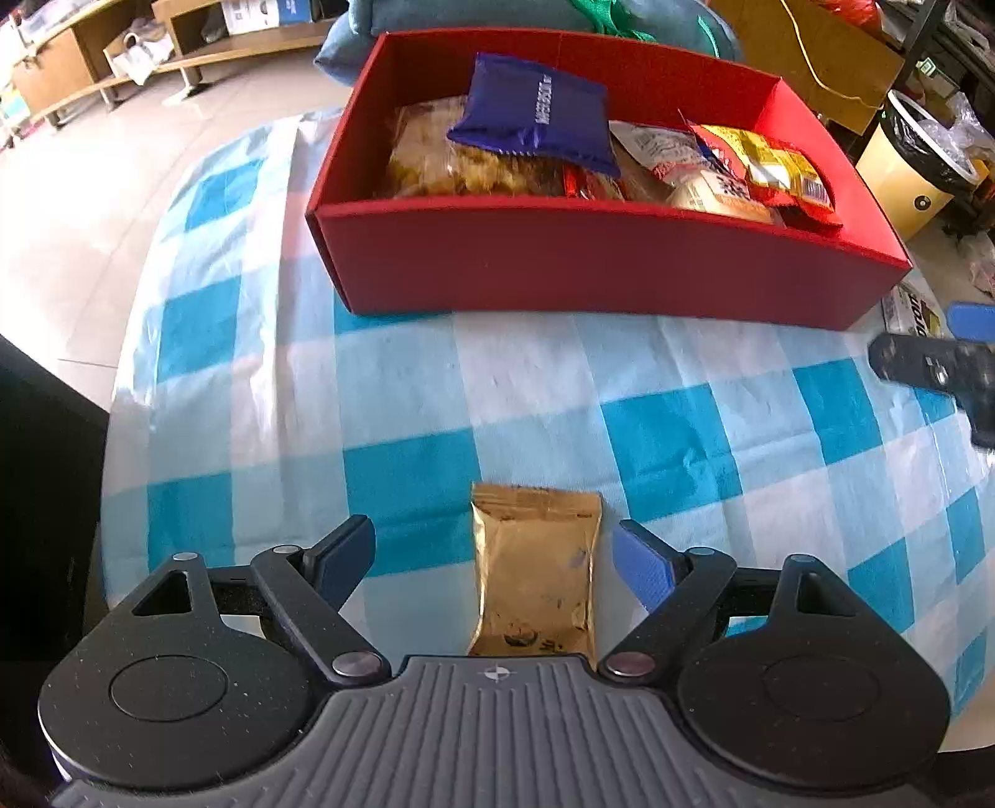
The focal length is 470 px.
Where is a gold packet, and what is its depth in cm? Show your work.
Pixel: (533, 572)
Edges: (475, 569), (595, 575)
Size in the image = sqrt((595 - 475)^2 + (575 - 569)^2) = 120 px
Physical size ≈ 4.4 cm
Depth = focal length * physical size / size in the image = 470 * 4.4 / 120 = 17.2 cm
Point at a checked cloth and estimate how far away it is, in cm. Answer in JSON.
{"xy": [672, 448], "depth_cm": 19.0}
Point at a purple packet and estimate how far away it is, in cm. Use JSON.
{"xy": [535, 112], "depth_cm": 18.0}
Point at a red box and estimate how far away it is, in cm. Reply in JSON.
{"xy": [597, 274], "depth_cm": 18.2}
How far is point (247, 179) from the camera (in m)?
0.243
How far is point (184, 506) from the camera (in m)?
0.177
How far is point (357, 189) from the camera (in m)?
0.181
